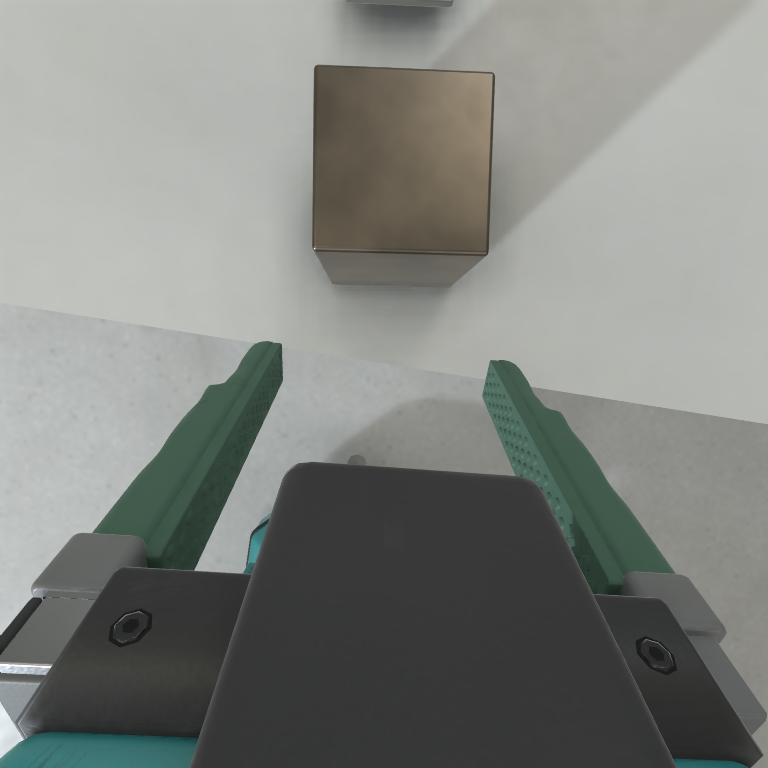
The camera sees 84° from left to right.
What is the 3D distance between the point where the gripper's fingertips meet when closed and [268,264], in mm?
133

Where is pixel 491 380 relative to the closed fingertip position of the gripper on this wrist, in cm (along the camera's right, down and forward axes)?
(4.0, 0.4, -0.8)

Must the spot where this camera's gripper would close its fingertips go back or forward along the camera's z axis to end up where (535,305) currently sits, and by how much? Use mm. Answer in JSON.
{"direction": "forward", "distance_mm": 96}

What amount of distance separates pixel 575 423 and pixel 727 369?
2.816 feet

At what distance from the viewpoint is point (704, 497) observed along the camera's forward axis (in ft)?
3.618

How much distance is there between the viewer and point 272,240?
257 mm

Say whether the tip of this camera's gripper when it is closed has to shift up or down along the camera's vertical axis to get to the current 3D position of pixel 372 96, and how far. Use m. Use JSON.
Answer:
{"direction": "up", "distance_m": 0.112}

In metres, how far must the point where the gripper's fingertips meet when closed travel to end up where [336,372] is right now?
0.892

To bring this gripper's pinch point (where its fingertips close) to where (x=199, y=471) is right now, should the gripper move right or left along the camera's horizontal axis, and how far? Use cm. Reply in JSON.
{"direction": "left", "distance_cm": 4.2}

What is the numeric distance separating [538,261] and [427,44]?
146 mm

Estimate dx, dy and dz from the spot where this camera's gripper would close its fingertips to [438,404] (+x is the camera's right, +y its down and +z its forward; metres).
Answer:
(0.137, 0.057, 0.897)

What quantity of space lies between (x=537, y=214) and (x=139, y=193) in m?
0.242

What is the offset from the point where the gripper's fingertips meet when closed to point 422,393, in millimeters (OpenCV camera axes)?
(97, 29, 893)

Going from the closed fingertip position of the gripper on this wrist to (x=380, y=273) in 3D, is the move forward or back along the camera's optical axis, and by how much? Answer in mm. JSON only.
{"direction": "forward", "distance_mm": 52}

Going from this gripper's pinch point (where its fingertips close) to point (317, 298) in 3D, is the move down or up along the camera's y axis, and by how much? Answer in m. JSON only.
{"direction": "up", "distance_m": 0.047}

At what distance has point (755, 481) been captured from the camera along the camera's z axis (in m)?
1.104

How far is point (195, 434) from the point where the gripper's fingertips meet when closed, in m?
0.081

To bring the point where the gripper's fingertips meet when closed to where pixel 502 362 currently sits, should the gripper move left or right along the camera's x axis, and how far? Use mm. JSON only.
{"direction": "right", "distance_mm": 45}

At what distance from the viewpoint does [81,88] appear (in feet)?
0.815

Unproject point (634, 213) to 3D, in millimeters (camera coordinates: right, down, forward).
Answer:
(156, -106, 263)
